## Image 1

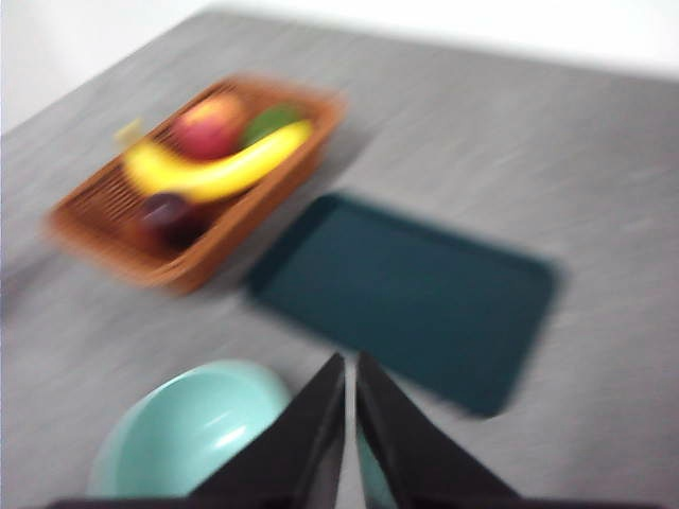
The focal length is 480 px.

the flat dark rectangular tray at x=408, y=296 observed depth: 43.5 centimetres
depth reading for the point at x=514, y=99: 62.4 centimetres
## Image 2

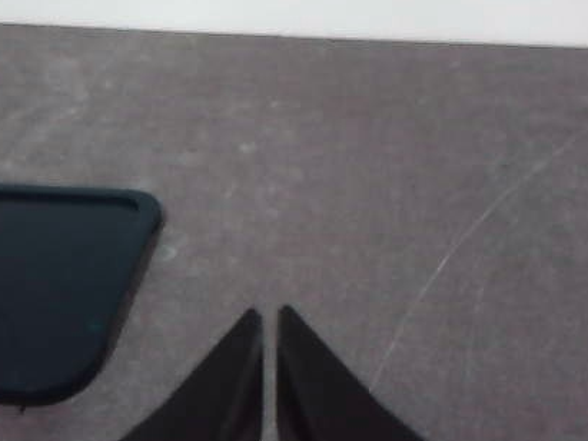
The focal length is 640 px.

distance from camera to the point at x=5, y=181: 41.8 centimetres
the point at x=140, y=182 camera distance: 42.7 centimetres
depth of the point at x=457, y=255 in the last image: 37.5 centimetres
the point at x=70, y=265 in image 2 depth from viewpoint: 34.5 centimetres
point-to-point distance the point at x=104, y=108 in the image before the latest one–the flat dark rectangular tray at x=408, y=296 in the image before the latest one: 58.0 centimetres
